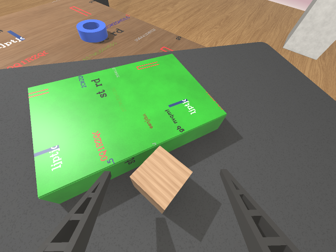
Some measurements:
Of the spot at pixel <230, 168> and the block at pixel <160, 178>, which lies nearer to the camera?
The block at pixel <160, 178>, I think.
Of the spot at pixel <132, 33> and the book at pixel <114, 122>, which lies nearer to the camera?
The book at pixel <114, 122>, I think.
Of the spot at pixel <255, 71> and the spot at pixel <252, 193>, which lies nearer to the camera?
The spot at pixel <252, 193>, I think.
